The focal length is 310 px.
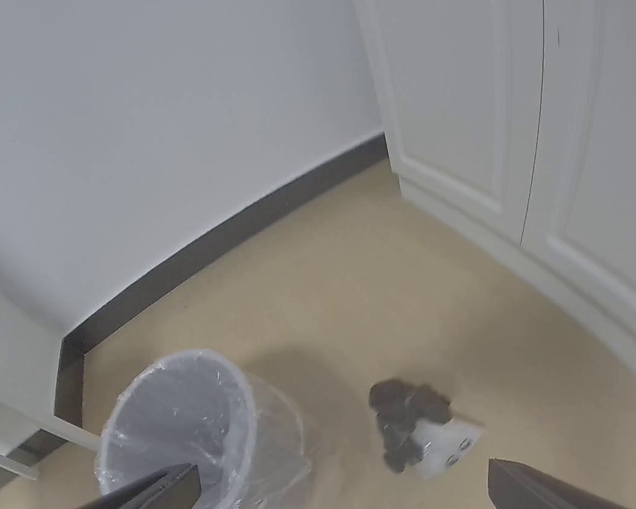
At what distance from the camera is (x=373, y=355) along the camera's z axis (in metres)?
0.554

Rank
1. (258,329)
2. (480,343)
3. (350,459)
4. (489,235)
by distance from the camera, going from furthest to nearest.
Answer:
(258,329), (489,235), (480,343), (350,459)

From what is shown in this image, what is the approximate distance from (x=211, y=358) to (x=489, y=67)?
54.2cm

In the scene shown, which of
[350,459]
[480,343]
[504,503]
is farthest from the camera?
[480,343]

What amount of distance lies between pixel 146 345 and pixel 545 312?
0.952m

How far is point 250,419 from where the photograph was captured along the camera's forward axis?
0.280 metres

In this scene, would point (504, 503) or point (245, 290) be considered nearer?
point (504, 503)

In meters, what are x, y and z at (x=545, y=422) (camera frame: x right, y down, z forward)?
(0.355, 0.248, 0.368)

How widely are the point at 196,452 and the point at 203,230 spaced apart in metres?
0.617

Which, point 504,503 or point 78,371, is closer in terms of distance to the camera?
point 504,503

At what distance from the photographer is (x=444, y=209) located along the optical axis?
0.715 m

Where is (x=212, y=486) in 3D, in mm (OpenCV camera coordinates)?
(-156, 318, 356)

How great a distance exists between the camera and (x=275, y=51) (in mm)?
729

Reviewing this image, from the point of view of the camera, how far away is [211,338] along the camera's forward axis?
2.341 feet

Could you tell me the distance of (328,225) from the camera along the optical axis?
0.883 meters

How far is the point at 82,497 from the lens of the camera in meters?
0.492

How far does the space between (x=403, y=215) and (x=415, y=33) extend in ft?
1.454

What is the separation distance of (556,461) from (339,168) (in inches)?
35.97

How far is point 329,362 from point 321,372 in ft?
0.081

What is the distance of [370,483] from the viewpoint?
392 millimetres

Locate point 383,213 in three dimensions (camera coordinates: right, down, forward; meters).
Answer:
(0.175, -0.112, 0.843)

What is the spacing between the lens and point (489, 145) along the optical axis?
47.0 cm

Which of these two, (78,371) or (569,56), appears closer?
(569,56)
